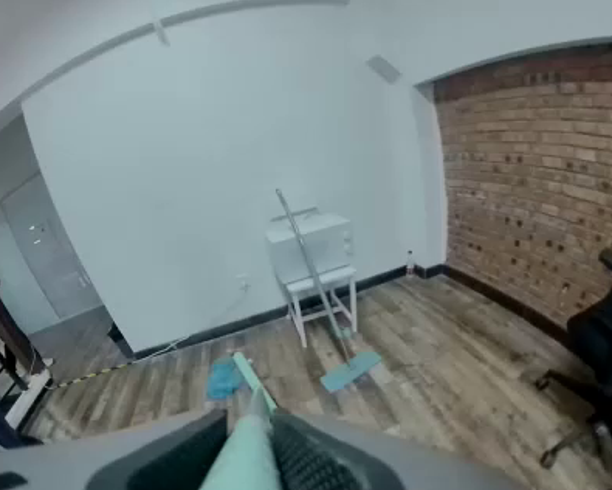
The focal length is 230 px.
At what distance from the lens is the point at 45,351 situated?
158.6 centimetres

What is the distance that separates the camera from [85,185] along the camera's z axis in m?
1.054

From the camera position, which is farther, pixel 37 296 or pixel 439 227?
pixel 37 296

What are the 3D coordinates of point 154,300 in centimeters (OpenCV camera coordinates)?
(-102.8, 35.0, 134.2)

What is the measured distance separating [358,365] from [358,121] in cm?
151.0

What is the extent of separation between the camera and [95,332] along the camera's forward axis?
6.185 ft

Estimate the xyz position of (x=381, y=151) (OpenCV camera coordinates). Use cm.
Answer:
(54.4, -66.4, 167.3)

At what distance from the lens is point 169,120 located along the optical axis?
1177 millimetres

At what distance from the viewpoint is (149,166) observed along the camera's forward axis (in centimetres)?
118.8

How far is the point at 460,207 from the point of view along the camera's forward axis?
1627mm

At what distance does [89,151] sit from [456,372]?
2.362 m

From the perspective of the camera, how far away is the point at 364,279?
1.870 m

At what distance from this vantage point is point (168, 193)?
1.258 metres

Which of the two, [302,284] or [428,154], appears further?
[428,154]

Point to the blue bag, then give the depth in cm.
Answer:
(222,380), 112.9 cm

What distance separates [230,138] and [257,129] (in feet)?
0.577

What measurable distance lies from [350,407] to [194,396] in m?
0.863

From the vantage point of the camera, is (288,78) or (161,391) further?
(288,78)
